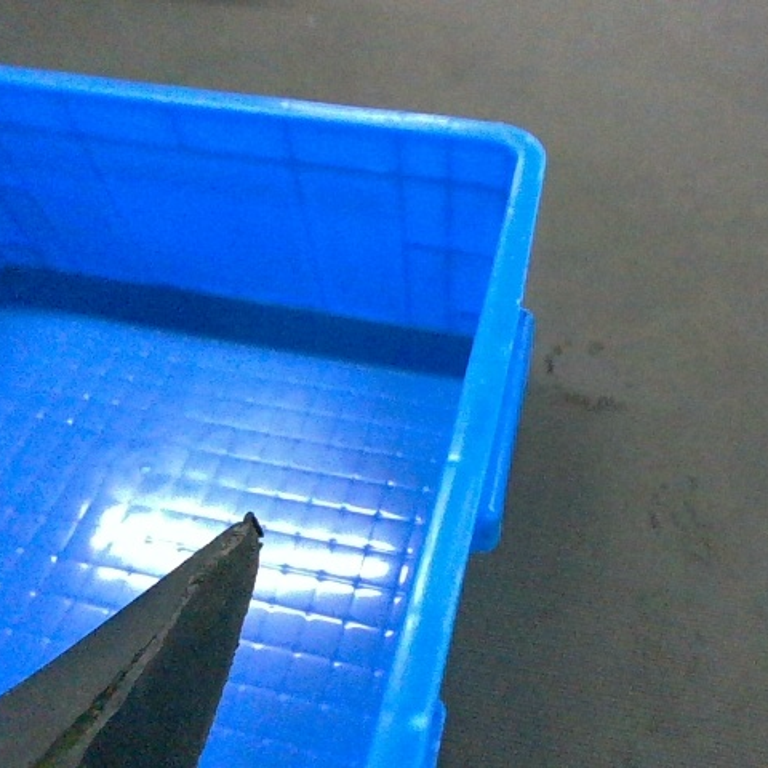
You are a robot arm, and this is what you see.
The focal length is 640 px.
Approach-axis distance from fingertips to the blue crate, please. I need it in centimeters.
36.9 cm
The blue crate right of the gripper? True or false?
False
